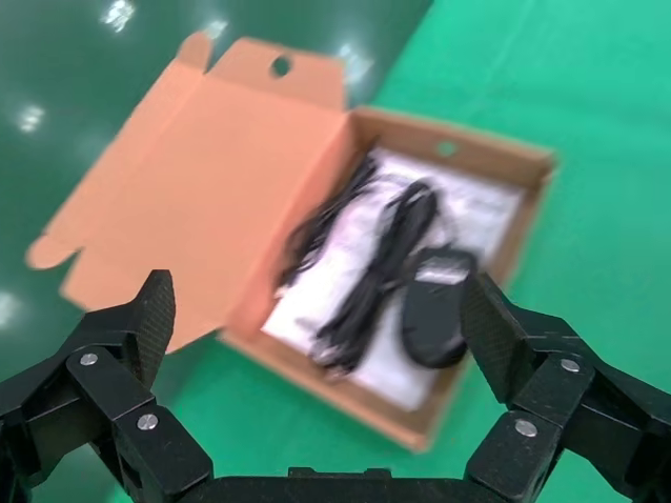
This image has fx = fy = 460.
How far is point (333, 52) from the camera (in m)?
0.502
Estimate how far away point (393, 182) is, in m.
0.420
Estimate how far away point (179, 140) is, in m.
0.476
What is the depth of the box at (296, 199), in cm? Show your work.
True size ≈ 26.1 cm
Endpoints: (234, 346), (343, 91)
Size in the image = sqrt((343 - 234)^2 + (346 - 91)^2) = 277 px
Depth = focal length * true size / size in the image = 460 * 26.1 / 277 = 43.3 cm
